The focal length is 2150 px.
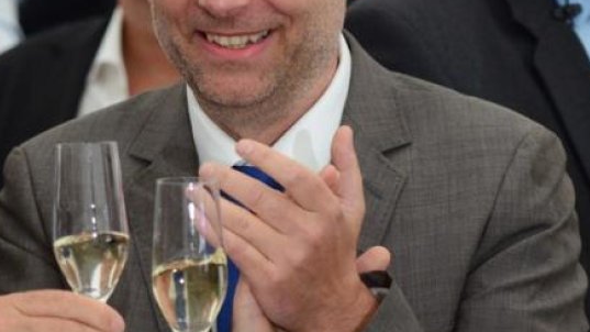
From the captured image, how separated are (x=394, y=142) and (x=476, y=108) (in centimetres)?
17

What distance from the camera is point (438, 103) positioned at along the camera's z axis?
3.85 meters

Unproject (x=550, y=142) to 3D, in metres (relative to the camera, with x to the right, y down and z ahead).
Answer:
(0.45, -0.04, 3.84)

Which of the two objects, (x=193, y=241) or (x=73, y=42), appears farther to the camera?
(x=73, y=42)

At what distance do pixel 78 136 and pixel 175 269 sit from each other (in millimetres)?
833

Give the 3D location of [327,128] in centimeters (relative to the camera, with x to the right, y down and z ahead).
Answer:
(6, -7, 377)

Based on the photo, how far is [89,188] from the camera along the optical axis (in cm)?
320

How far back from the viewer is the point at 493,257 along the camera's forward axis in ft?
12.1

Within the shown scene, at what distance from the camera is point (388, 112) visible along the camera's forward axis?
3819mm

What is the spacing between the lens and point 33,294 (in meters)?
3.19

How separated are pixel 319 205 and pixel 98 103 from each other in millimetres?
2208

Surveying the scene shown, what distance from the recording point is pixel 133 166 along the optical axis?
12.5ft

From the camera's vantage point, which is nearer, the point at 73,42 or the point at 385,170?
the point at 385,170

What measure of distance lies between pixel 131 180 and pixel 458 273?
0.60 m

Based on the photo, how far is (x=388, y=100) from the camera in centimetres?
384

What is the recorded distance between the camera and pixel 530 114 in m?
4.65

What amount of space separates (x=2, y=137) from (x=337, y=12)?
73.0 inches

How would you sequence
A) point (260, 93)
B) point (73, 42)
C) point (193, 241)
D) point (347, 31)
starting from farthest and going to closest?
1. point (73, 42)
2. point (347, 31)
3. point (260, 93)
4. point (193, 241)

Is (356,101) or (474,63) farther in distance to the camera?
(474,63)

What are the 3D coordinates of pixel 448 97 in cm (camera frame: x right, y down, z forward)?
(28, -12, 387)

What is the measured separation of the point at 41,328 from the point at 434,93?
1.03 m

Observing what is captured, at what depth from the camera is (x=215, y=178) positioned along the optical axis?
127 inches

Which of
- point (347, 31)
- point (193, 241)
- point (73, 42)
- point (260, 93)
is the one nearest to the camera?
point (193, 241)
